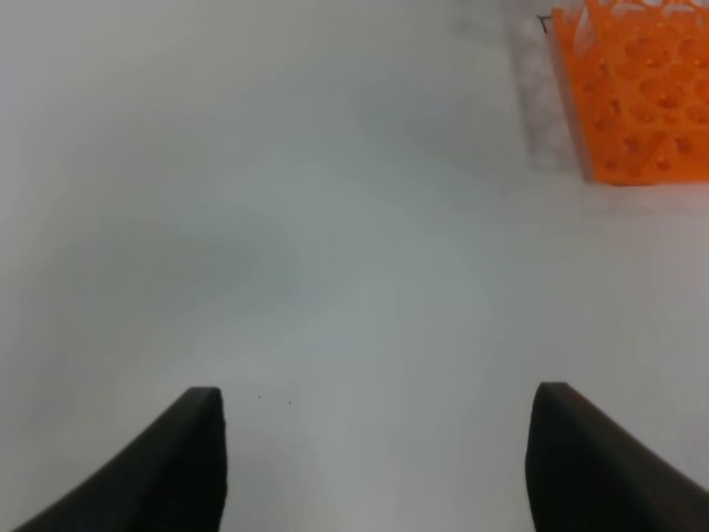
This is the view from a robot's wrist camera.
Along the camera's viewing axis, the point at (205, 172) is 31.3 cm out.
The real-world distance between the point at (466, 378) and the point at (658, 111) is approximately 14.8 cm.
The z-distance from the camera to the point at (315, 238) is 29.3 cm.
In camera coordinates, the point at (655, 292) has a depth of 28.6 cm.
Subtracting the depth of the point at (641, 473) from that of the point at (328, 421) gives 15.3 cm.
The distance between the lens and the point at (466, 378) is 25.6 cm.
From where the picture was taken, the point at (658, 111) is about 29.6 cm away.
